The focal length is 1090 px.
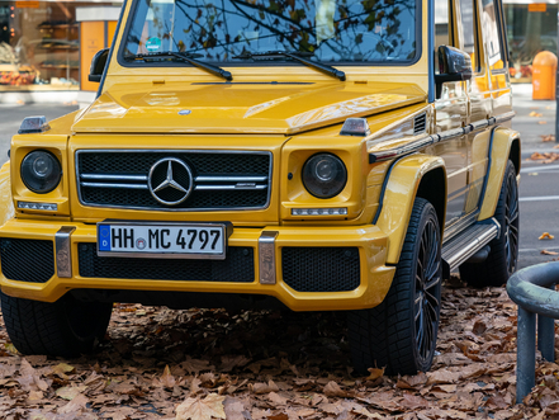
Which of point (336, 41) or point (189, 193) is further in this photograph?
point (336, 41)

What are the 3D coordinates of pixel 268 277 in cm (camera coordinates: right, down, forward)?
(-5, 28, 450)

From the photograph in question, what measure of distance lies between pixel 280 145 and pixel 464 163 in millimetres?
2110

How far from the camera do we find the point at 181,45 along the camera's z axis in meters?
5.83

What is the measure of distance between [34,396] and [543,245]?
17.8 ft

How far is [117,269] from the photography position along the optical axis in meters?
4.67

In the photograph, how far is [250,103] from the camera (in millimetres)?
4872

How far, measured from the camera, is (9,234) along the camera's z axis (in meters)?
4.81

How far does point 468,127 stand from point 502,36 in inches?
77.6

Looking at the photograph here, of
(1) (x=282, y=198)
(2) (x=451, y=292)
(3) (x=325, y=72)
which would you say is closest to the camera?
(1) (x=282, y=198)

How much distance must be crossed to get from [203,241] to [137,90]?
1308 millimetres

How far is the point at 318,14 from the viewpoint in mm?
5694

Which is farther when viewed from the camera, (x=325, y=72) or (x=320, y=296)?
(x=325, y=72)

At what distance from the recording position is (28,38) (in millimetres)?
26918

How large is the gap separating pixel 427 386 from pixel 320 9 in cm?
206

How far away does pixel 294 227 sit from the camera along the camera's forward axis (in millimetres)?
4557

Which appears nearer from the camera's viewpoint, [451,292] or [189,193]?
[189,193]

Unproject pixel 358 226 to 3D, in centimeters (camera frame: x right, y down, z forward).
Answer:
(33, 7, 456)

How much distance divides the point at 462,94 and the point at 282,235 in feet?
7.16

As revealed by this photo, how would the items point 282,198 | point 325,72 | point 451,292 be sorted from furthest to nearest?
point 451,292, point 325,72, point 282,198

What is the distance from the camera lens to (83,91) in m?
22.8

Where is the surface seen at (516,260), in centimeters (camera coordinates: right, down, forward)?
(169, 36, 784)

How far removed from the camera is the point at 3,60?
26711 millimetres
